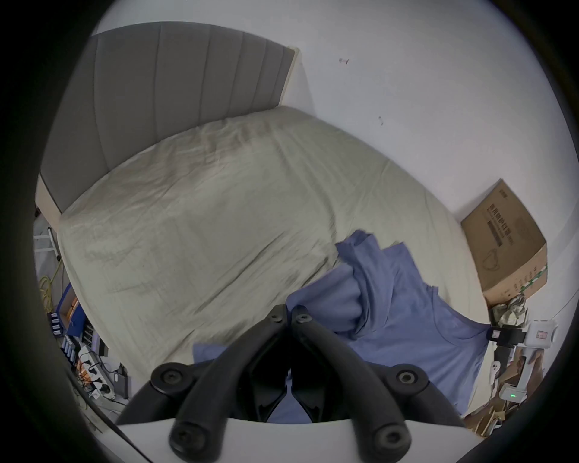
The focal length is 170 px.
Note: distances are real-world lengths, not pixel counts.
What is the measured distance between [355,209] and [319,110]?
0.800 m

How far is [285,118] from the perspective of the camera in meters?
0.693

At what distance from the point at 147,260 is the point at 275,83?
946 millimetres

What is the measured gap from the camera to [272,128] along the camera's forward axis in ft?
1.852

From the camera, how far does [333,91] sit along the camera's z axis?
2.421 feet

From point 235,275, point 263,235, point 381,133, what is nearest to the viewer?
point 235,275

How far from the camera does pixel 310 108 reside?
0.857 meters

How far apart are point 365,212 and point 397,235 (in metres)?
0.117

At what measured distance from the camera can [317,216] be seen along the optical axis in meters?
0.349

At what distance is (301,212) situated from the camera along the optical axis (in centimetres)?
34.1

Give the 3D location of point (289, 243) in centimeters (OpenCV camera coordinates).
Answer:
(-0.1, 1.9, 29.1)

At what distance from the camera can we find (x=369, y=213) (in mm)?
416

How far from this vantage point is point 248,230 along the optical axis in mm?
281

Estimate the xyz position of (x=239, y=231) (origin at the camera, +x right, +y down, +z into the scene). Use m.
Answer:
(-0.083, -0.001, 0.275)

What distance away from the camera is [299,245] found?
0.293 meters

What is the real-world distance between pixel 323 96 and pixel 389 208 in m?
0.781

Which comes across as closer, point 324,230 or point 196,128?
point 324,230

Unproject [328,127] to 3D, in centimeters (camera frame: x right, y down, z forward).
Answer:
(20.8, -56.7, 80.1)

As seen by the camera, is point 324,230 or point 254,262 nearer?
point 254,262

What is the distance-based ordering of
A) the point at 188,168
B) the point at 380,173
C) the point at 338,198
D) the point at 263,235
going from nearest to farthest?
the point at 263,235 → the point at 188,168 → the point at 338,198 → the point at 380,173

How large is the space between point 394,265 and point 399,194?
15.26 inches

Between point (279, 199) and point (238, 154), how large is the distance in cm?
18.5

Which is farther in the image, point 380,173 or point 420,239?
point 380,173
